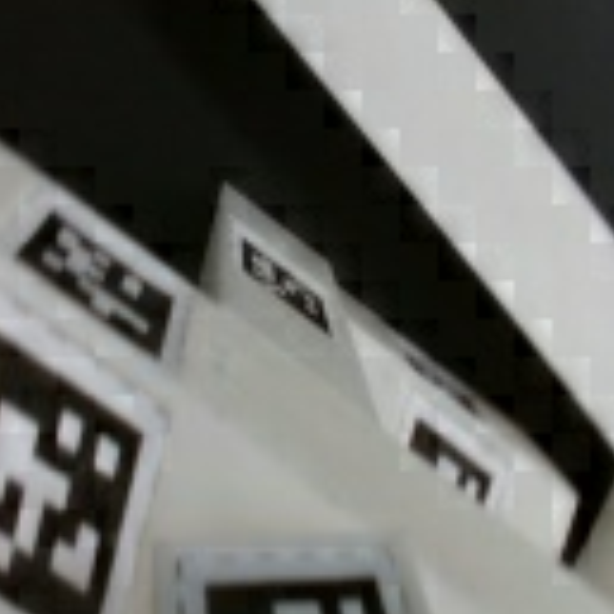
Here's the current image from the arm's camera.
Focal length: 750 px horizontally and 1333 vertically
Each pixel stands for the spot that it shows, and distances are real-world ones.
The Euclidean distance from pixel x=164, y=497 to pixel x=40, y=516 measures 1.6 centimeters.
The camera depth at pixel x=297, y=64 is 18.9 centimeters.
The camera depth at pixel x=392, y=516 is 10.9 centimeters.
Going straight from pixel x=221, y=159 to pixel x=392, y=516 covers 9.7 centimeters.
